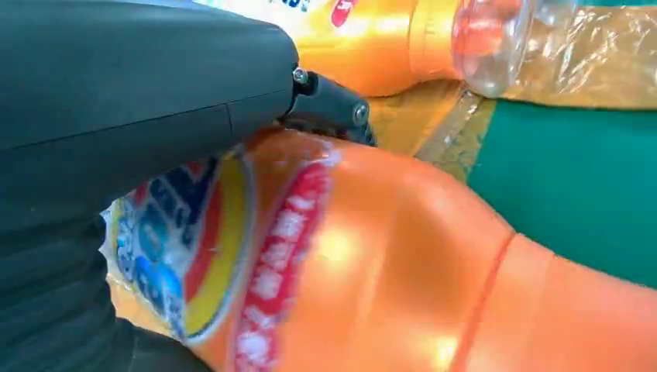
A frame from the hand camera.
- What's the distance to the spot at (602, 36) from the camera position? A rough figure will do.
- 16 cm
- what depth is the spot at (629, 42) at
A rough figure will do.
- 15 cm
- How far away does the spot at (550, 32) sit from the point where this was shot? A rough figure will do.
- 17 cm
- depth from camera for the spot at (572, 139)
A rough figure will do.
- 14 cm
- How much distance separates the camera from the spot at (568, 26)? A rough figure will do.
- 17 cm
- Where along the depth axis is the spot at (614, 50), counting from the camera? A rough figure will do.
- 16 cm
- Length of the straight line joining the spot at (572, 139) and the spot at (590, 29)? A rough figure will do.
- 7 cm
